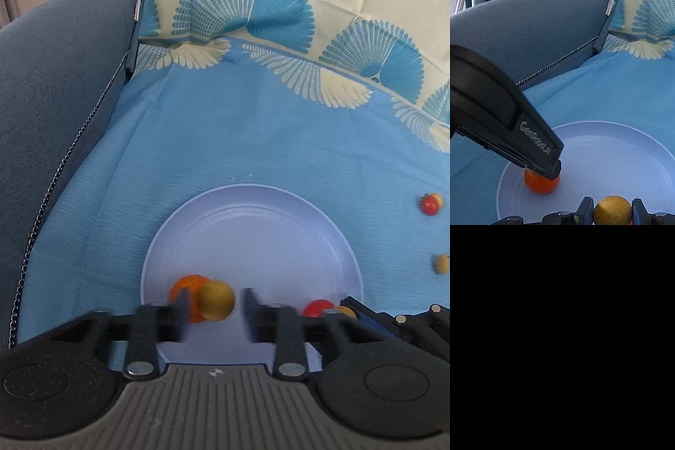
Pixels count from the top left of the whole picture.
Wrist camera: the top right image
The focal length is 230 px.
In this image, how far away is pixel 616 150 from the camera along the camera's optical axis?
26.1 cm

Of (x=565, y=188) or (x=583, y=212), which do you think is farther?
(x=565, y=188)

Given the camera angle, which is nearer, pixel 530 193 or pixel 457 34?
pixel 530 193

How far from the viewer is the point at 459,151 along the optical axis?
275 millimetres

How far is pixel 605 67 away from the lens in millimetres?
427

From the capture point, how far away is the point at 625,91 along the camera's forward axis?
1.205 feet

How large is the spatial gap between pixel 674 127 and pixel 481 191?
26.2 centimetres

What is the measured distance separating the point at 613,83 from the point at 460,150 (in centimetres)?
26.4

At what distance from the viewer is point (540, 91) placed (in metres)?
0.363

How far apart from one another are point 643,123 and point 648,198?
12.5 cm

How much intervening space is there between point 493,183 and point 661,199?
0.609ft

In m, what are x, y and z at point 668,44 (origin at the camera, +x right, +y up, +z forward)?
(0.229, 0.161, 0.469)

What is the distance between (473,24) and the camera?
0.312m

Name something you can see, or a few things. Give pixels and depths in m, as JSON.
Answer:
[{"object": "speckled yellow fruit", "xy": [612, 211], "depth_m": 0.110}, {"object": "pale plate", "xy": [615, 155], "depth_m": 0.257}]

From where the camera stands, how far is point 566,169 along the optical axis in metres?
0.253

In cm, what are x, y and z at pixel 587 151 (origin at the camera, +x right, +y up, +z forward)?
(3.0, -4.6, 26.7)

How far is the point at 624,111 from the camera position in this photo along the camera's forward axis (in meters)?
0.330

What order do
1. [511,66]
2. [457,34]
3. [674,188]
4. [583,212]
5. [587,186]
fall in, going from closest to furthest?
[583,212] < [674,188] < [587,186] < [457,34] < [511,66]
